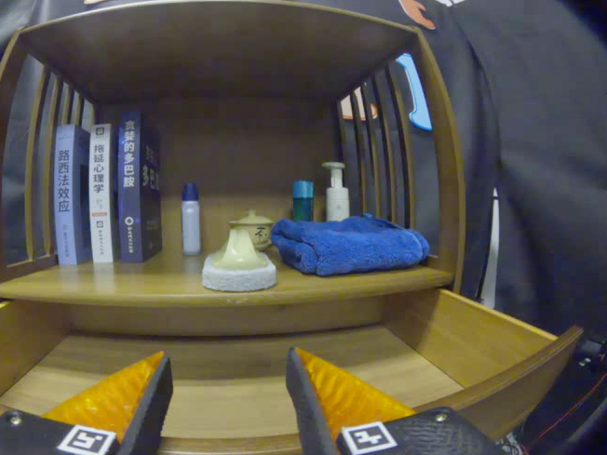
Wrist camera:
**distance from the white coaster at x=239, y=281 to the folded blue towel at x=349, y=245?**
5in

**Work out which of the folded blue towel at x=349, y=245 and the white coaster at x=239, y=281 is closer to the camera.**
the white coaster

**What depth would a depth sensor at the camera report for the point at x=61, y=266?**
13in

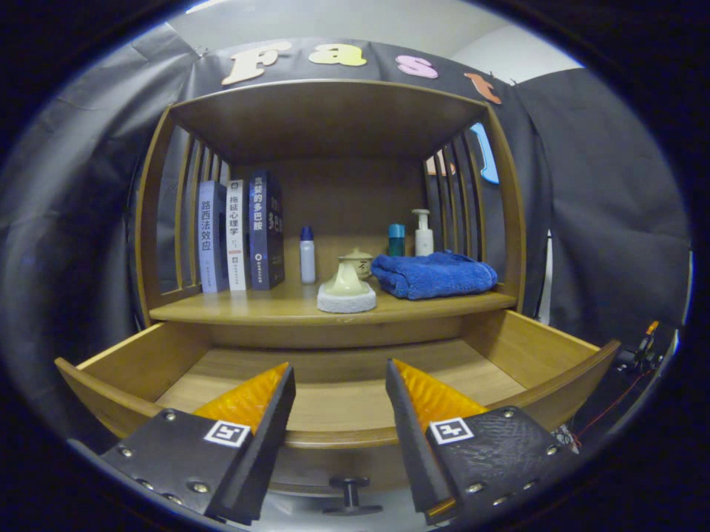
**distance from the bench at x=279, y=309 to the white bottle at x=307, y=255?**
9in

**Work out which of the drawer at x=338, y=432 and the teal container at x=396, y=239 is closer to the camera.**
the drawer

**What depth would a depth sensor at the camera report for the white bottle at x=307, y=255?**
20in

